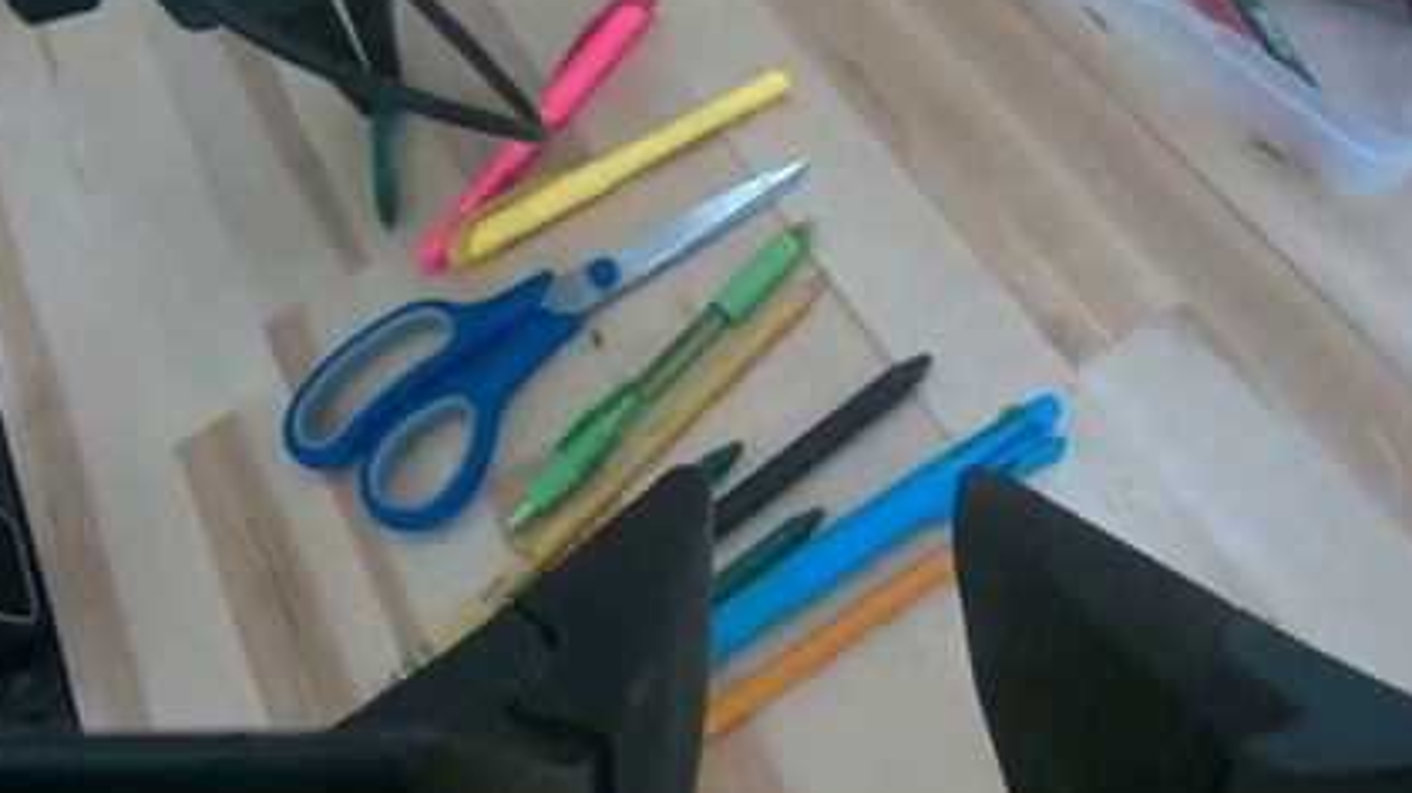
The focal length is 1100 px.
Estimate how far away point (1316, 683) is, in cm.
6.4
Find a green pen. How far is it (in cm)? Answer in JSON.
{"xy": [606, 421], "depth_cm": 34.9}
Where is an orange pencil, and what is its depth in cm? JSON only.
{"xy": [926, 572], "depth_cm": 31.6}
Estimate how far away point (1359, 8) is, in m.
0.38
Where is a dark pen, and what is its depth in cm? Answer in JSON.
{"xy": [869, 404], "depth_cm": 34.1}
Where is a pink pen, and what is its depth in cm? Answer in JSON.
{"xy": [606, 42], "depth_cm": 41.6}
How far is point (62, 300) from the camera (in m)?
0.41
